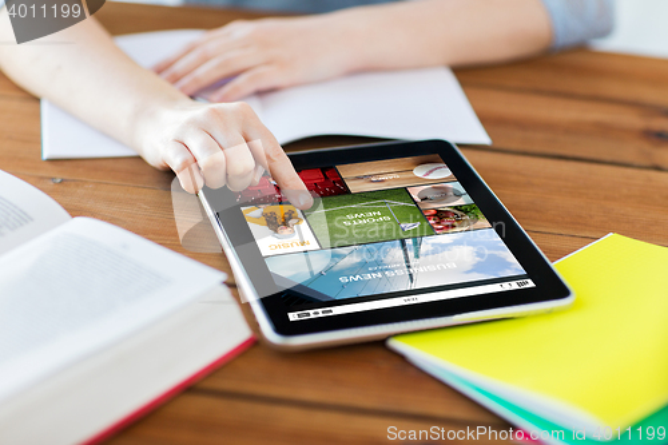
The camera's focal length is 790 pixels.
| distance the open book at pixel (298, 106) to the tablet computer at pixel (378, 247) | 20.5 centimetres |
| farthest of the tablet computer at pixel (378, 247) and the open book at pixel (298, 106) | the open book |
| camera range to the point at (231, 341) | 44.7 centimetres |
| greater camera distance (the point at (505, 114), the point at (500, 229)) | the point at (505, 114) |
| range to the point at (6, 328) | 41.1 centimetres |
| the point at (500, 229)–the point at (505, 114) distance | 20.7 centimetres |
